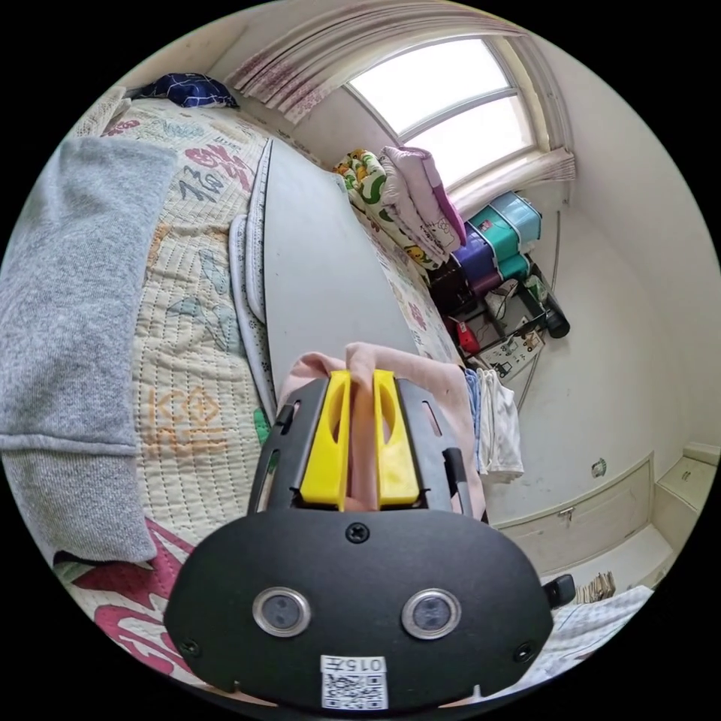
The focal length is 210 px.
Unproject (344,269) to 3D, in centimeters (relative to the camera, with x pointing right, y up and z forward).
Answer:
(-5.3, 28.2, 57.0)

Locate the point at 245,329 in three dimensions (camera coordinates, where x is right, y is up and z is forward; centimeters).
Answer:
(-17.0, 5.6, 27.8)

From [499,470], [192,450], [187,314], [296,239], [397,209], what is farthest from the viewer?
[397,209]

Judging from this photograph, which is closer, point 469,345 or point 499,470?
point 499,470

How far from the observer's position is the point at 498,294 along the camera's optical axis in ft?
7.81

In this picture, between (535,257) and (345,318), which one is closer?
(345,318)

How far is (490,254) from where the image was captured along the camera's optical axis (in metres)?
2.02

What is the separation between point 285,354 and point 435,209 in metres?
1.75

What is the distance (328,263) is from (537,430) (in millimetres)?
3211

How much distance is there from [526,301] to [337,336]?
10.161ft

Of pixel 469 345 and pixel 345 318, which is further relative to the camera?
pixel 469 345

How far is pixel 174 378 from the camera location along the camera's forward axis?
17.9cm

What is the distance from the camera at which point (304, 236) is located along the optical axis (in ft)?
1.56

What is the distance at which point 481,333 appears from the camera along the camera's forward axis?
2898 millimetres

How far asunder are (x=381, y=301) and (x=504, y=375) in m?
2.74

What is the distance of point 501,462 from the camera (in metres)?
0.75

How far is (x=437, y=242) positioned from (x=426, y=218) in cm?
29.3

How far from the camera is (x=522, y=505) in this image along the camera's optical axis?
2.09 m

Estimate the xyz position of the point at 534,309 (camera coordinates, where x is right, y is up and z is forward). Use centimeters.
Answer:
(225.9, 76.4, 217.2)

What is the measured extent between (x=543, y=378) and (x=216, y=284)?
3392mm

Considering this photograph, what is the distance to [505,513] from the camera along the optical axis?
2.20 metres

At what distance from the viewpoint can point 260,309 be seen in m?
0.30

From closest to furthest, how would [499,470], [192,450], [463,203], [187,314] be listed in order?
[192,450] < [187,314] < [499,470] < [463,203]
